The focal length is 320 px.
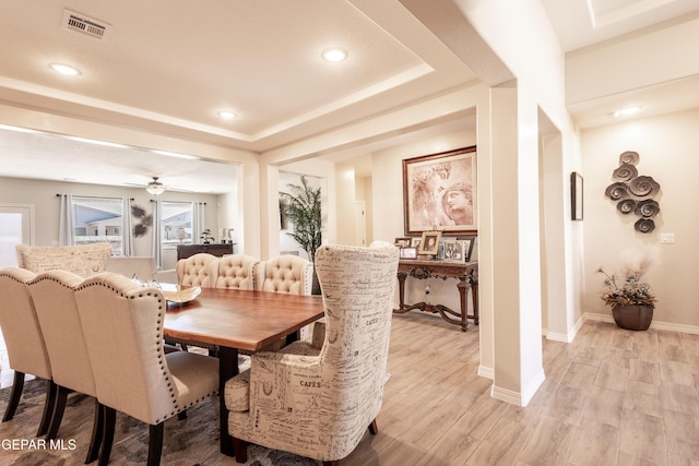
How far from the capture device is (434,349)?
3234 millimetres

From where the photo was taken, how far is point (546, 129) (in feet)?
10.2

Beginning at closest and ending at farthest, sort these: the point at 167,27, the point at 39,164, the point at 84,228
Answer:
the point at 167,27 < the point at 39,164 < the point at 84,228

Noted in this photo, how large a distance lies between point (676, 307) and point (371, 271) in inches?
167

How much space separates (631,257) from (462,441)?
3.50 m

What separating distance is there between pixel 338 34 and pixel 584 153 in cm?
366

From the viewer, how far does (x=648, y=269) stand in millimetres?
3758

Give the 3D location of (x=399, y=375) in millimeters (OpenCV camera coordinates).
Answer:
(408, 1175, 2654)

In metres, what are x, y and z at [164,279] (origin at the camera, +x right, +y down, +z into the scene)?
(-2.82, 0.71, 4.91)

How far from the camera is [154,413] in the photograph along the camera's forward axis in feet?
4.72

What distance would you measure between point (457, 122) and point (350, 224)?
10.1ft

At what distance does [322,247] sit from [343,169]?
203 inches

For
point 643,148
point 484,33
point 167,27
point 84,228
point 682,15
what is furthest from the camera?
point 84,228

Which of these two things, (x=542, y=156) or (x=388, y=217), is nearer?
(x=542, y=156)

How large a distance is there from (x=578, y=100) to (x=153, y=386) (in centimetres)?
412

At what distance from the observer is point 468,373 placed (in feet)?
8.78

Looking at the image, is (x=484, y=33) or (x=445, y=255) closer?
(x=484, y=33)

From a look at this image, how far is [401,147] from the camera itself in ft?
15.9

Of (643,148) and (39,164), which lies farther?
(39,164)

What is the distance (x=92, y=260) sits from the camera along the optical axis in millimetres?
3496

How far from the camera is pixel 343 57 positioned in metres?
2.45

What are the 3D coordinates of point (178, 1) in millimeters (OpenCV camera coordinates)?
(-971, -1315, 1835)

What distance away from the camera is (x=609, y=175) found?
3955 millimetres
